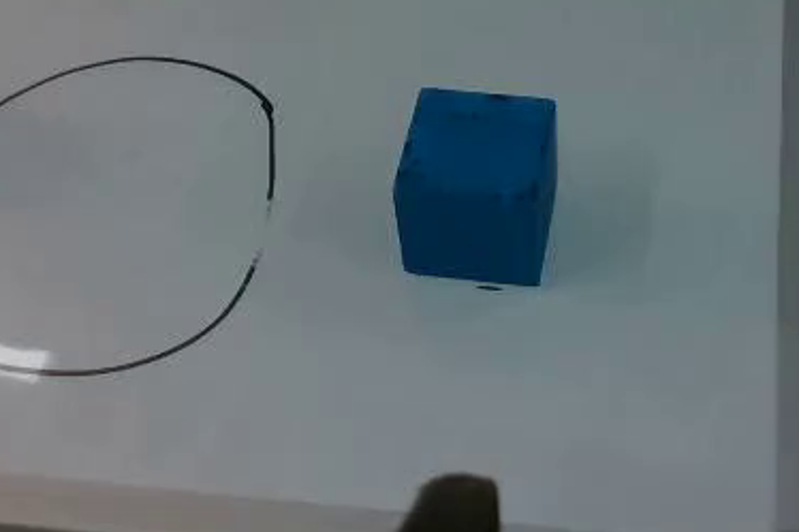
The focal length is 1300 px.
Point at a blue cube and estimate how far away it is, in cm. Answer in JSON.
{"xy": [475, 191], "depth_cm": 44.1}
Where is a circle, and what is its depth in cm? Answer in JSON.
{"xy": [80, 233], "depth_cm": 50.2}
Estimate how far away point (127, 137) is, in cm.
53.5
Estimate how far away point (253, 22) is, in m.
0.578
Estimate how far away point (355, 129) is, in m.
0.534
